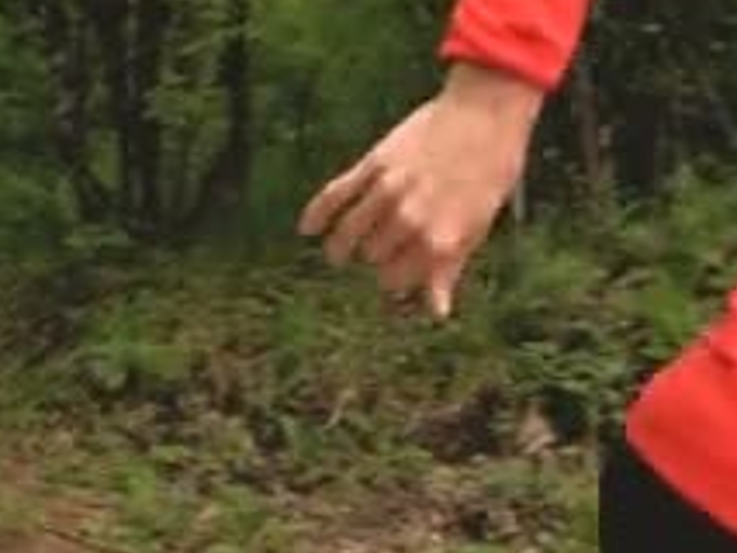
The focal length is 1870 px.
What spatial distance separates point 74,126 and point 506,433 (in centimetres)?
430

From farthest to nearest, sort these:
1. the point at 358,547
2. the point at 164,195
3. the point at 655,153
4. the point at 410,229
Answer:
1. the point at 164,195
2. the point at 655,153
3. the point at 358,547
4. the point at 410,229

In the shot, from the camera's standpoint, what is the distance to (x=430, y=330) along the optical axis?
7.44 meters

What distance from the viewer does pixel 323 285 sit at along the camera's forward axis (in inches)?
325

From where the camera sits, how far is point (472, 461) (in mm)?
6710

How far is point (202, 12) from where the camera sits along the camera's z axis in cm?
957

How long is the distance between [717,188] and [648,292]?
1.04m

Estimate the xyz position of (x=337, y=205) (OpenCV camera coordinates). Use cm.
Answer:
(-2, -5, 142)

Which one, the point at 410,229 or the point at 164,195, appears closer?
the point at 410,229

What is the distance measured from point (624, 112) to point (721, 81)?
1.52 feet

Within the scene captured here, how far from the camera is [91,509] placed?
267 inches

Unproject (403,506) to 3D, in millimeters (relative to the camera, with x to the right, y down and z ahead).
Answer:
(116, 785, 6426)

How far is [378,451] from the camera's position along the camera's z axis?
686 centimetres

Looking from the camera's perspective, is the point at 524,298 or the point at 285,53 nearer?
the point at 524,298

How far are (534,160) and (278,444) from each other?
2.07 m

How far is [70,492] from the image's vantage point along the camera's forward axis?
277 inches

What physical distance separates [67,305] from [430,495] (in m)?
3.41

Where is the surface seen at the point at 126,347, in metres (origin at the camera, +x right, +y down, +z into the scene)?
(-1.05, 0.31, 8.07)

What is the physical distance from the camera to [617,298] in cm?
717

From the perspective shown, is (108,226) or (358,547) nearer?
(358,547)

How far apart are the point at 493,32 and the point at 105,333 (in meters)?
7.29

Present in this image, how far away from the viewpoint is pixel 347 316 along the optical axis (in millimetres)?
7867

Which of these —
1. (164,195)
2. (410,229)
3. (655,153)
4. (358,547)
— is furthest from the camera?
(164,195)
